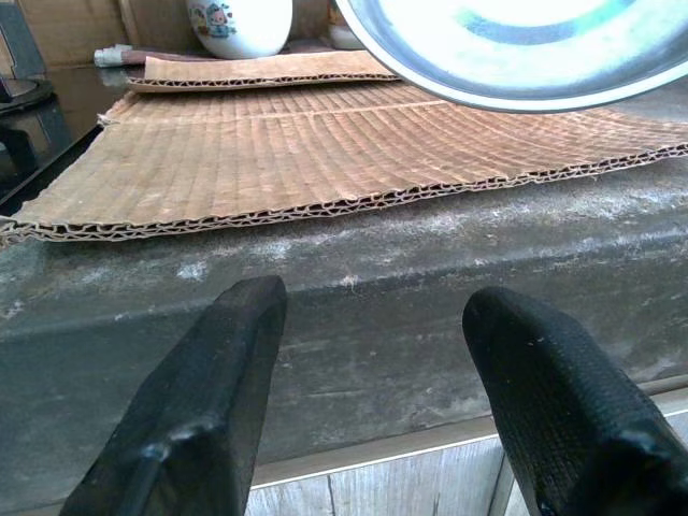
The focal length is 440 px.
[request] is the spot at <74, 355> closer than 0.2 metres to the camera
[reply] Yes
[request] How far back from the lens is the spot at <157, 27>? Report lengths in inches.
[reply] About 20.9 inches
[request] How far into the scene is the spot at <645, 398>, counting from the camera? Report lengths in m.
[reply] About 0.060 metres
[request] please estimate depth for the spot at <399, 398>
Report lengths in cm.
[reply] About 15.1 centimetres
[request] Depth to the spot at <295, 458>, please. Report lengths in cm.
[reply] About 16.0 centimetres
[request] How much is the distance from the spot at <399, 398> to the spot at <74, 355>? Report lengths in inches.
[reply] About 3.9 inches
